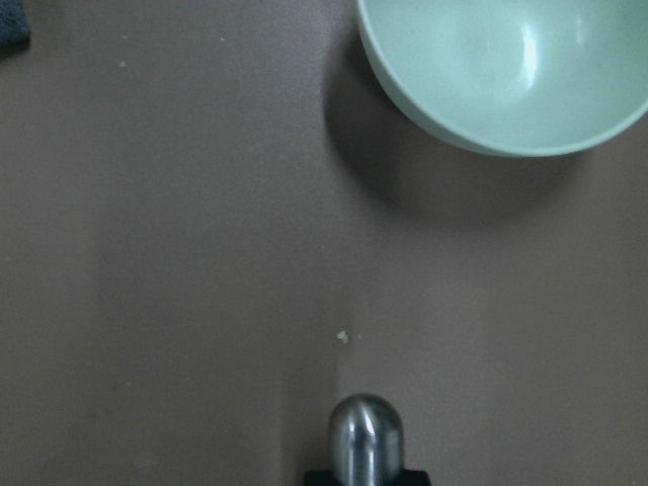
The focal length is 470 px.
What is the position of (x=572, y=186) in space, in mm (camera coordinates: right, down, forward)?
(123, -27, 233)

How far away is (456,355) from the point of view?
22.2cm

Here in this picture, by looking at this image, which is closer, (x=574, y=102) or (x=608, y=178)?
(x=574, y=102)

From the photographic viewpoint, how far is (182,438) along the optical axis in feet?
0.687

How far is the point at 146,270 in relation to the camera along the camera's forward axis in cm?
21.1

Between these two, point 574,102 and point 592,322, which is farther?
point 592,322

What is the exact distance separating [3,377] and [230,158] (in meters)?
0.138

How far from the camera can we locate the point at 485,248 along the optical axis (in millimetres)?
227

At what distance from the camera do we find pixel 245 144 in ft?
0.713

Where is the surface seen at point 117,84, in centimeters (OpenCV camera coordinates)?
(-9.4, -7.1, 21.2)

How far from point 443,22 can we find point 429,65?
0.076 ft

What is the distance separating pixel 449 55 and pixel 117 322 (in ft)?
0.645

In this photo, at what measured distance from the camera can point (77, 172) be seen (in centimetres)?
20.9

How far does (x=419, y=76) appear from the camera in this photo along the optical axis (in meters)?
0.214

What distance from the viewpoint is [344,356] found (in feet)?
0.712

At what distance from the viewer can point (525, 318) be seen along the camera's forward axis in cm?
22.7

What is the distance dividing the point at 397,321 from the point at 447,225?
0.170ft

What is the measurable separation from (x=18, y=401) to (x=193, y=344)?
7.8 cm

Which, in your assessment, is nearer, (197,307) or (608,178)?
(197,307)

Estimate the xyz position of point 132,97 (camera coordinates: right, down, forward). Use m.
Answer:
(-0.088, -0.065, 0.213)

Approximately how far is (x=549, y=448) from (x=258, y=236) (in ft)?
0.567
